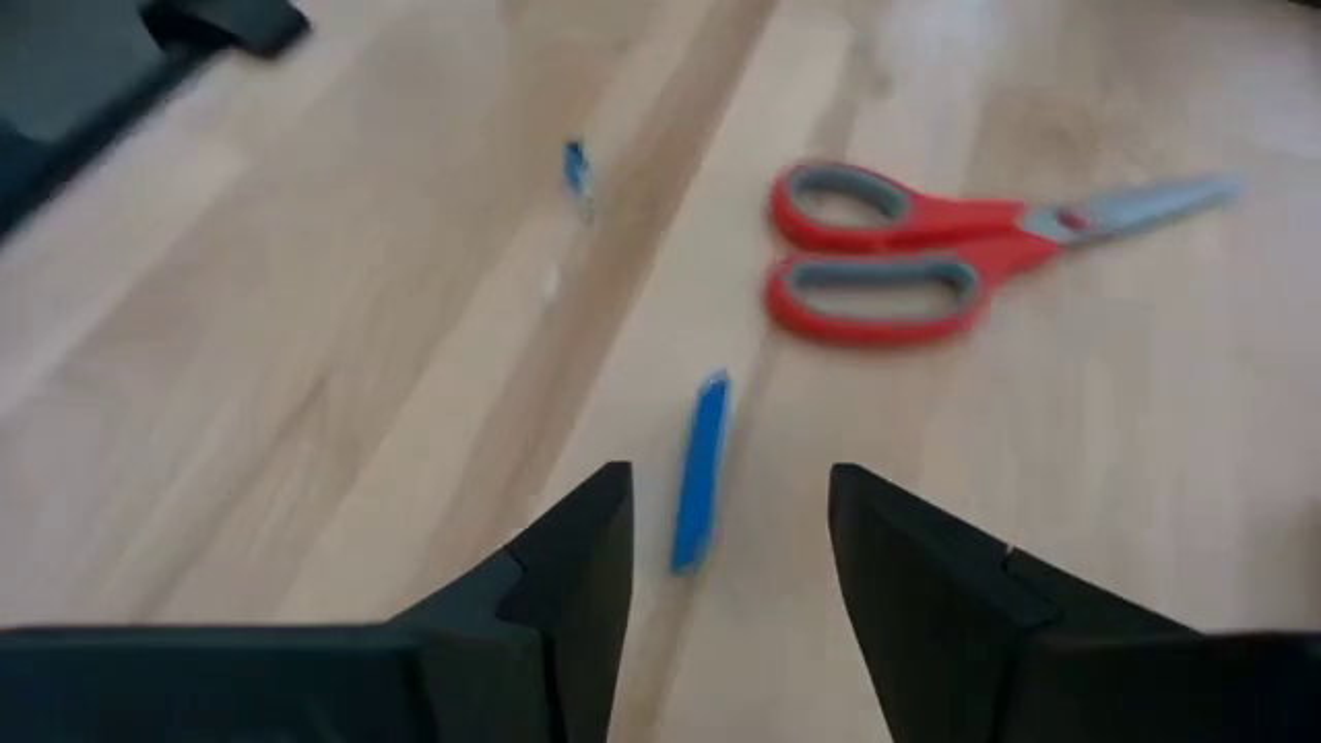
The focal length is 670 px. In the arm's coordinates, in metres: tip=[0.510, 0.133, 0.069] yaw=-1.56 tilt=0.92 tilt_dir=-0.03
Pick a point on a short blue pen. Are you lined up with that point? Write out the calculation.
Short blue pen: pixel (700, 473)
Where the gripper would land if lowered straight down: (691, 589)
Gap right in the image ≈ 0.002 m
Gap up in the image ≈ 0.028 m
Image right, in the arm's axes = (cos(yaw), sin(yaw)) = (cos(-1.56), sin(-1.56)) = (0.011, -1.000)
Image up, in the arm's axes = (-sin(yaw), cos(yaw)) = (1.000, 0.011)
Move = gap right * image right + gap up * image up = 0.002 * (0.011, -1.000) + 0.028 * (1.000, 0.011) = (0.028, -0.002) m
Target = tip + move = (0.510, 0.133) + (0.028, -0.002) = (0.538, 0.131) m
Distance to move = sqrt(0.028^2 + (-0.002)^2) = 0.028 m
Lined up (within 0.02 m)? 0.028 >= 0.02, so no
